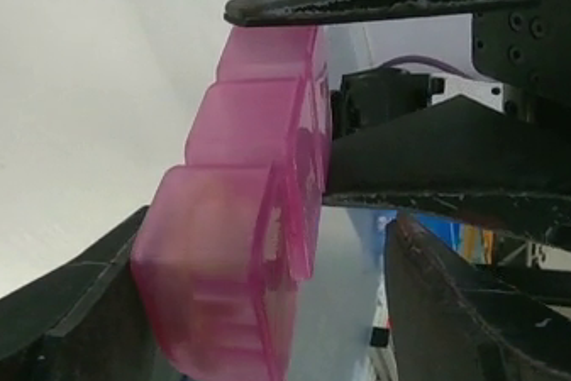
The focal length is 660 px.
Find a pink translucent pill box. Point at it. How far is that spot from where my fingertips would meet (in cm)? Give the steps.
Where the fingertips would meet: at (273, 228), depth ≈ 14.9 cm
Pink translucent pill box: at (224, 244), depth ≈ 11.4 cm
Ahead = object depth - fingertip depth = 11.4 - 14.9 = -3.5 cm
Right of the fingertips ≈ -0.9 cm
Down from the fingertips ≈ -0.2 cm
Straight-line distance = sqrt(ahead^2 + right^2 + down^2) = sqrt((-3.5)^2 + (-0.9)^2 + (-0.2)^2) = 3.6 cm
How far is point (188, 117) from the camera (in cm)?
47.3
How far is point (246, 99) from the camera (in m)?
0.144
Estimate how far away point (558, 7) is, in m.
0.171
